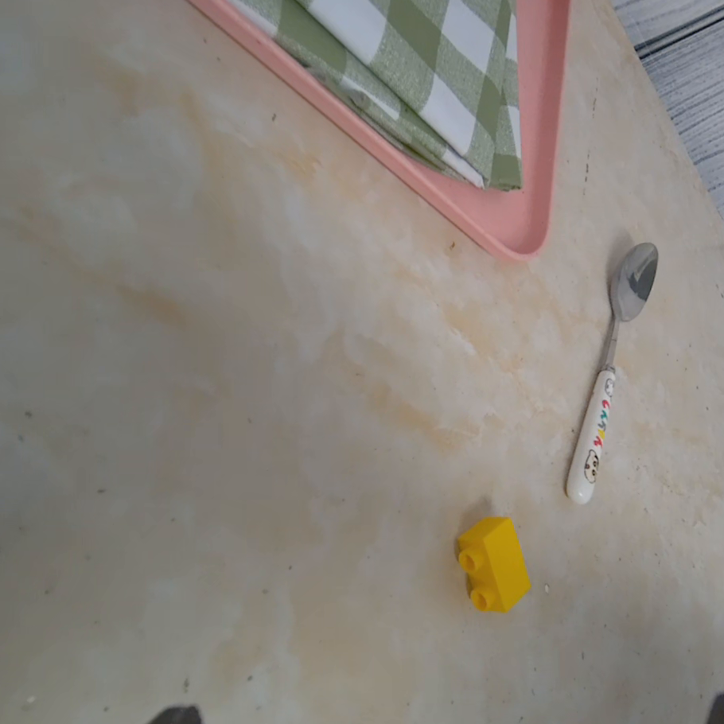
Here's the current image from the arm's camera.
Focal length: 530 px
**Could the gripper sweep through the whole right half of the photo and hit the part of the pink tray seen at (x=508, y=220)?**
yes

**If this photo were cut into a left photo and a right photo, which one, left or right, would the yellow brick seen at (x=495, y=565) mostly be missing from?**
left

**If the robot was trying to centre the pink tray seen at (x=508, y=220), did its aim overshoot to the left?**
yes

